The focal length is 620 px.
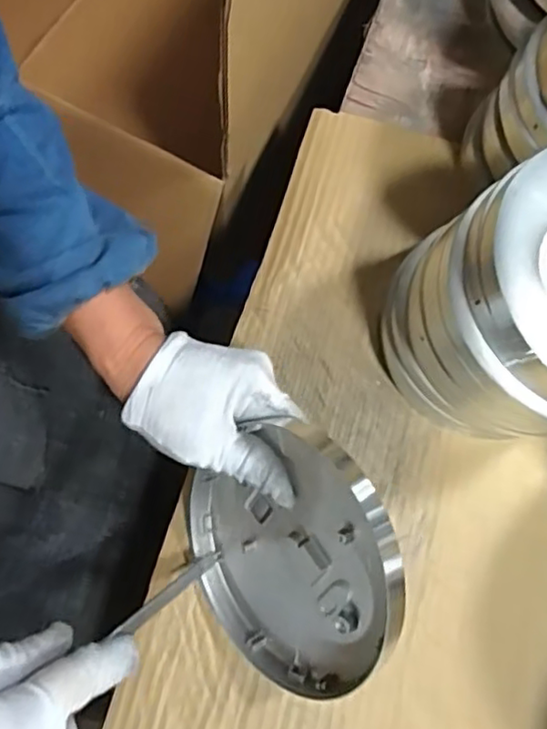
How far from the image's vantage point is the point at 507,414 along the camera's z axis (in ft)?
1.125

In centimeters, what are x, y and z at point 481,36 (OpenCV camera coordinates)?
(17.1, -27.3, 47.7)

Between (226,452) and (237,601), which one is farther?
(237,601)

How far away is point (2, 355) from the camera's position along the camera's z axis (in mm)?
403

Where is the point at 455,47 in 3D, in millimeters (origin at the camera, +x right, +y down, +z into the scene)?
(149, -263, 478)

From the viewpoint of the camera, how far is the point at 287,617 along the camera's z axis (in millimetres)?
368

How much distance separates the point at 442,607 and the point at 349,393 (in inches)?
5.35

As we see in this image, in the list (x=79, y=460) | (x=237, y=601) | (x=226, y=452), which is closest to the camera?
(x=226, y=452)

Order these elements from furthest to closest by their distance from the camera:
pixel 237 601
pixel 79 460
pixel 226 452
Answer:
pixel 79 460
pixel 237 601
pixel 226 452

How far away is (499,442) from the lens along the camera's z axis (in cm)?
41.5

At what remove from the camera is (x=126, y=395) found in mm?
351

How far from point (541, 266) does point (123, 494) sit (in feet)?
1.070

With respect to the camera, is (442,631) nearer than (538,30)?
No

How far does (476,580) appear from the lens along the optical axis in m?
0.407

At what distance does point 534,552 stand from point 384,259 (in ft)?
0.683

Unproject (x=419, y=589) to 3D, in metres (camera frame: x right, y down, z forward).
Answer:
(0.086, 0.128, 0.398)

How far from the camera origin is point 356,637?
336 mm

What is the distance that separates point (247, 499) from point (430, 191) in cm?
25.0

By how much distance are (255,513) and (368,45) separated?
1.214ft

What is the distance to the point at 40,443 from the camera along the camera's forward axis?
43.1 centimetres

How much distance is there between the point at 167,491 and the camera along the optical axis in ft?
1.623

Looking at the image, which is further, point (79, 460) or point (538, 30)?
point (79, 460)
